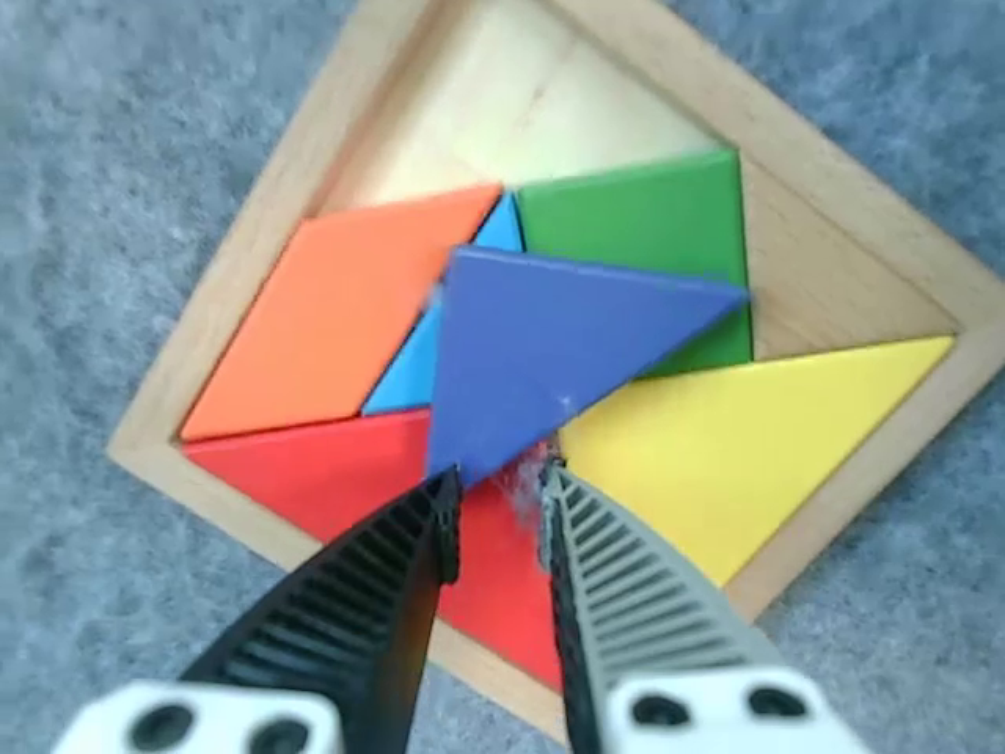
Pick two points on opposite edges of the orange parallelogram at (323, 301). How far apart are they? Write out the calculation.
Physical size ≈ 2.5 cm
Endpoints: (273, 269), (398, 351)
Apparent size = √((398 − 273)² + (351 − 269)²) = 149 px
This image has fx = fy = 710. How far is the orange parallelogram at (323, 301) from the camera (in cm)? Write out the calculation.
Depth = focal length × physical size / apparent size = 710 × 2.5 / 149 = 11.9 cm
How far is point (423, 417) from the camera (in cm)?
12.7
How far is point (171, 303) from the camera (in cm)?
13.5
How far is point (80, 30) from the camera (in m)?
0.122
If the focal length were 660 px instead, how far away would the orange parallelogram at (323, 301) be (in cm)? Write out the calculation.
Depth = focal length × physical size / apparent size = 660 × 2.5 / 149 = 11.1 cm
